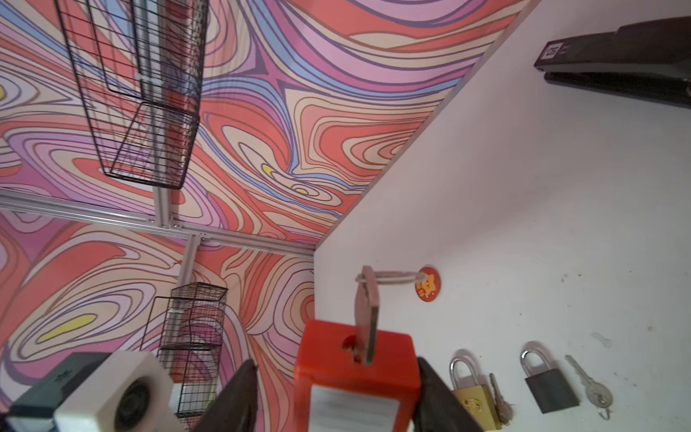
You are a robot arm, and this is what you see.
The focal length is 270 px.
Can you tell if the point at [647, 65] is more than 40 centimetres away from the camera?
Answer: No.
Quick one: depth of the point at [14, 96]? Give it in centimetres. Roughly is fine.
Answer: The point at [14, 96] sits about 44 centimetres away.
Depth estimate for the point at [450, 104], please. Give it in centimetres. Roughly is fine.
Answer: Estimated at 46 centimetres.
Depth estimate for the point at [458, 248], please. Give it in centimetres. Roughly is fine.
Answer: The depth is 39 centimetres.
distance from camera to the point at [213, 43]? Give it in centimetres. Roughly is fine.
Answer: Estimated at 41 centimetres.
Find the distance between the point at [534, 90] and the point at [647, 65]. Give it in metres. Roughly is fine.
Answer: Around 0.14 metres, point to point.
